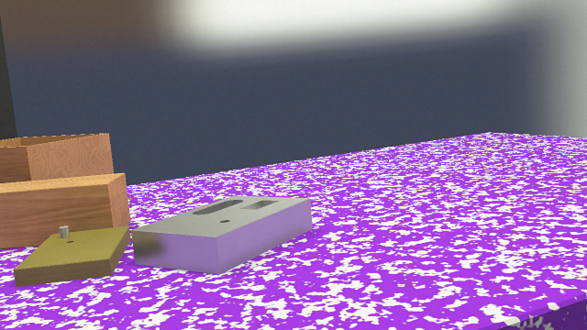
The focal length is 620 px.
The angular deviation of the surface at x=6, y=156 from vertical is 0°.
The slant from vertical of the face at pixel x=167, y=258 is 0°.
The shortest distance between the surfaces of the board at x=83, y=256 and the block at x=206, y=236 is 0.013 meters.
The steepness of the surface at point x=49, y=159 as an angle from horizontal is 90°.
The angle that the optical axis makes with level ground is 8°.
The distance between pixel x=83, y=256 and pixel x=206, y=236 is 0.096 meters.
